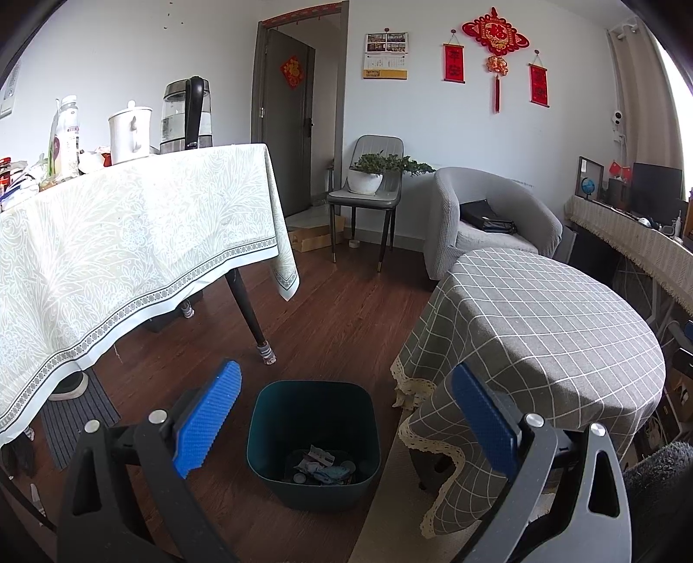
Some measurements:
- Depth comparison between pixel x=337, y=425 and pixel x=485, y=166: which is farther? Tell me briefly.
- That would be pixel x=485, y=166.
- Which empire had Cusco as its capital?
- Cusco was the capital of the Inca Empire.
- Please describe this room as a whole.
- This is an indoor room with a dark wooden floor, cloth-covered tables, and some seating against a white wall. Red ornaments and a calendar hang on the wall, and a desk stands on the right near a curtain. Two gripper arms with blue pads reach in from the bottom of the view.
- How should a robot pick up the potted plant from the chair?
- Grip the pot, keep it upright
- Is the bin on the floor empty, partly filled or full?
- Partly filled
